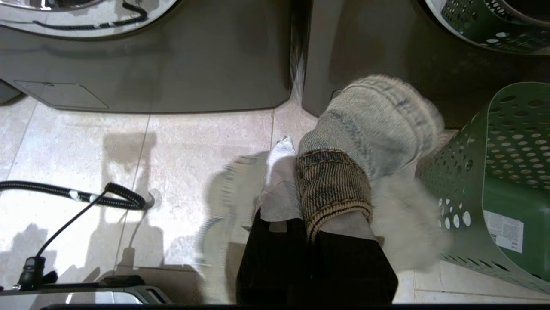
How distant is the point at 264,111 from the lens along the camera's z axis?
0.73 m

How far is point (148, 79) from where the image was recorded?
0.59 metres

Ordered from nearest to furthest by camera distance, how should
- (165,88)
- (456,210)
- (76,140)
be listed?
(456,210) → (165,88) → (76,140)

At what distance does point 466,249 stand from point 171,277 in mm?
561

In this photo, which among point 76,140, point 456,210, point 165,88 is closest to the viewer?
point 456,210

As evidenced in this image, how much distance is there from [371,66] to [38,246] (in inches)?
32.32

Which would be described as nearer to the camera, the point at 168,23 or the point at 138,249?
the point at 168,23

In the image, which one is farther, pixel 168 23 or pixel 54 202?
pixel 54 202

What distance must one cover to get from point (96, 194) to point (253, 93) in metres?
0.44

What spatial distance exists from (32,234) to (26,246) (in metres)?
0.03

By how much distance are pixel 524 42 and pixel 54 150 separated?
0.99 m

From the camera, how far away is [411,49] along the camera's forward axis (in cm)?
44.7

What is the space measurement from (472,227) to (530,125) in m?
0.25

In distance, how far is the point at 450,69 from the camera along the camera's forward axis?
0.48 m

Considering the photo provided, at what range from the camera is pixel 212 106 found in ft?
2.28

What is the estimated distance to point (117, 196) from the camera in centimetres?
67.9

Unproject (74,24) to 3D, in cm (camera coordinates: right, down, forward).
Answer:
(-31.4, -20.4, 43.3)

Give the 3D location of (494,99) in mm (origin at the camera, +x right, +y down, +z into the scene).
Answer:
(324, -84, 412)

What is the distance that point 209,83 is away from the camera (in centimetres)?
60.3

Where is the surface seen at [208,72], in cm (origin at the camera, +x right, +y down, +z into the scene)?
(-13.8, -16.8, 57.1)

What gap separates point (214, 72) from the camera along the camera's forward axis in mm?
568

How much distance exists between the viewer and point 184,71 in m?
0.56
